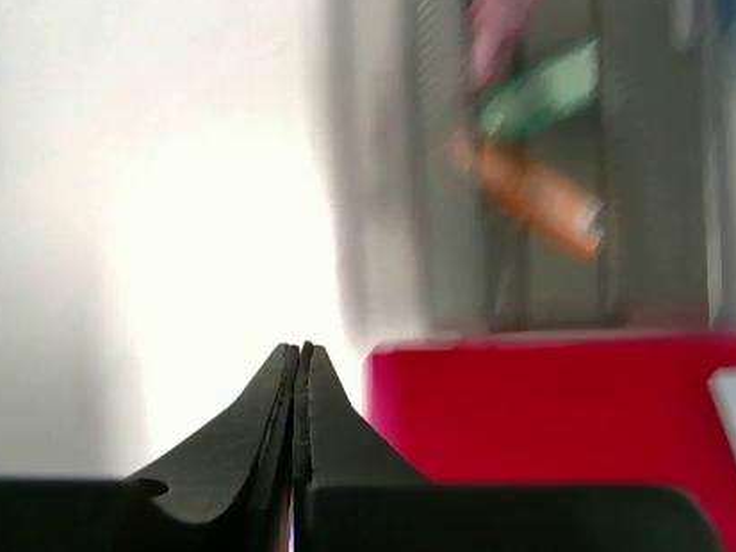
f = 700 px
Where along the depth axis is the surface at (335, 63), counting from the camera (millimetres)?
356 mm

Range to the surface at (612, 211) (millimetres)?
264 mm

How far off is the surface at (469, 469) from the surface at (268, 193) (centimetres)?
16.3 cm

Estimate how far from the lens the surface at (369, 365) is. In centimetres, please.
34.4 cm

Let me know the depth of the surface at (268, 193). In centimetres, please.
33.7 cm

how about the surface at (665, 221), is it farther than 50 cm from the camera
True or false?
false

